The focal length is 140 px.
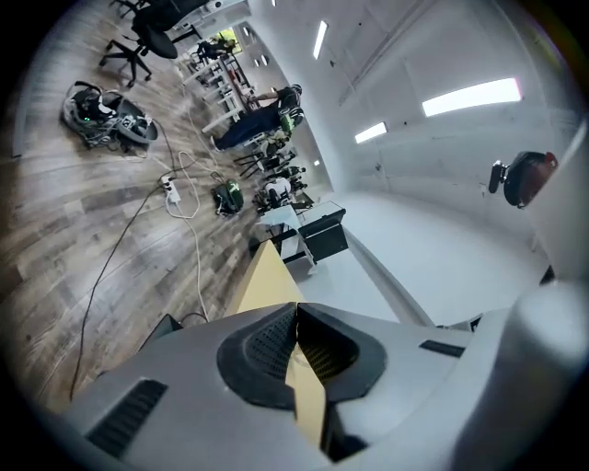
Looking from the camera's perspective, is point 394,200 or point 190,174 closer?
point 190,174

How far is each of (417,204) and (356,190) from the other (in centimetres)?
230.1

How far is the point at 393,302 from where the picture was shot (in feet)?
3.593

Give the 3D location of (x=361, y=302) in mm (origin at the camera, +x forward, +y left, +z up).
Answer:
(1269, -675, -706)

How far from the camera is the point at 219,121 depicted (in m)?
1.558

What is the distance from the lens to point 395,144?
228.9cm

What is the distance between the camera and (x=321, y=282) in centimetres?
174.5

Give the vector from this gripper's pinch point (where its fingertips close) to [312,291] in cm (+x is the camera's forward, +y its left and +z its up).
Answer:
(156.8, -20.7, -67.6)

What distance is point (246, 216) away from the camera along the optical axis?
213.0 centimetres

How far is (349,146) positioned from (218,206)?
4.346 metres

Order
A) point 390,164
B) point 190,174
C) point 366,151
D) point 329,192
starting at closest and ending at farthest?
point 190,174, point 390,164, point 366,151, point 329,192

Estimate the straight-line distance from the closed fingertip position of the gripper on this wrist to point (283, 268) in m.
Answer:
0.459

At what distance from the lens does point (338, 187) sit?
442.1 centimetres

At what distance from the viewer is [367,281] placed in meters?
1.443

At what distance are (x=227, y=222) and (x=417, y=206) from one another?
3037mm

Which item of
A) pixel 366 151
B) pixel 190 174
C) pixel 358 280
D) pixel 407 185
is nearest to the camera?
pixel 190 174

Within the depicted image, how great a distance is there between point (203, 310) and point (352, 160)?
504.0cm

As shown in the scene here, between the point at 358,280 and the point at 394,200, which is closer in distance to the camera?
the point at 358,280

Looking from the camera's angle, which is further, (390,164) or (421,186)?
(390,164)

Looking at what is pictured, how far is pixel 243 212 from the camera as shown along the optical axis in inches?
82.28

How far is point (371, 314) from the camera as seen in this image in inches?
43.67

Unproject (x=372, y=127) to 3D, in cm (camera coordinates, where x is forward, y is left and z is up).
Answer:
(215.4, -152.0, 210.9)

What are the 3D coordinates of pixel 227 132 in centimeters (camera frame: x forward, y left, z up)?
(172.5, 103.2, 155.5)

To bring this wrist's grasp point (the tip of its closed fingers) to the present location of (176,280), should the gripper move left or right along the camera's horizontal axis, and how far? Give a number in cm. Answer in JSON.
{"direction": "left", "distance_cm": 75.3}

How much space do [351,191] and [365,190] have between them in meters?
0.605

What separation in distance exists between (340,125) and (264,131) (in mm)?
3176

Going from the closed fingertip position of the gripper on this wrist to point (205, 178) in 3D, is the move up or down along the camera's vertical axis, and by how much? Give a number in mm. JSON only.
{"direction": "up", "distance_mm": 688}
